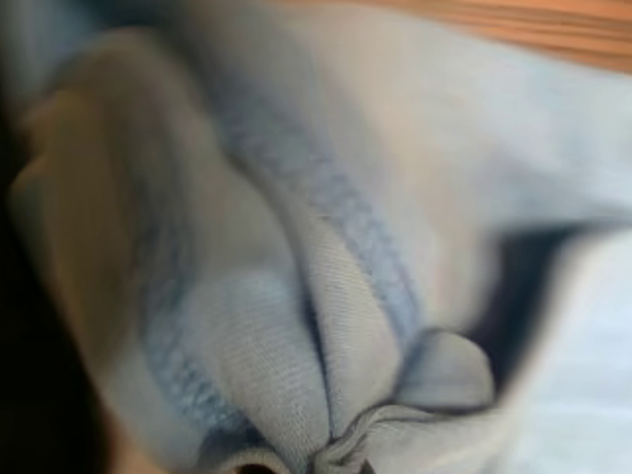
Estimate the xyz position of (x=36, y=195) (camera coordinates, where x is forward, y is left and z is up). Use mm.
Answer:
(177, 77, 11)

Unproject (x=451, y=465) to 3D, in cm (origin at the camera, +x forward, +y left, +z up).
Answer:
(20.8, -4.5, -7.5)

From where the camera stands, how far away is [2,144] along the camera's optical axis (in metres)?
0.18

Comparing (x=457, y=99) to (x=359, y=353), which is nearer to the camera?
(x=359, y=353)

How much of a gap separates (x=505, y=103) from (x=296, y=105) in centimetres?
6.5

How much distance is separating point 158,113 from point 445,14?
91 mm

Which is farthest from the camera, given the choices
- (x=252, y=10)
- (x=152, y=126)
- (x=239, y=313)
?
(x=252, y=10)

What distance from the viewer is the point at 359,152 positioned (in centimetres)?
19.1

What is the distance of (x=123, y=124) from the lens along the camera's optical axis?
16.6 cm

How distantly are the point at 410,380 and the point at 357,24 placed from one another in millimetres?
109

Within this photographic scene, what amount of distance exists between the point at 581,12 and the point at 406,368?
0.12m

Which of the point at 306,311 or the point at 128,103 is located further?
the point at 128,103

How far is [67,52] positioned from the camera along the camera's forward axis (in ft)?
0.57

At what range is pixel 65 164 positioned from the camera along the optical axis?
6.74 inches

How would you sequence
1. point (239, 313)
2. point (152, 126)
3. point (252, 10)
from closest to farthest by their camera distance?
point (239, 313), point (152, 126), point (252, 10)

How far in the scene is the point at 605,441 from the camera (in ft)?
0.72

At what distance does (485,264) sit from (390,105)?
58mm

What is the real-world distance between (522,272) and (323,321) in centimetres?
8.9

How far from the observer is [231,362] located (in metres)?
0.13

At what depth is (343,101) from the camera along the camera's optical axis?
19.1 cm

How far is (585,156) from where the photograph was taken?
20.2cm

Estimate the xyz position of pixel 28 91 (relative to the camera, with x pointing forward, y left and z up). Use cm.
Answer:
(17.5, 7.9, 4.0)

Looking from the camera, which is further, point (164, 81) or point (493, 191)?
point (493, 191)
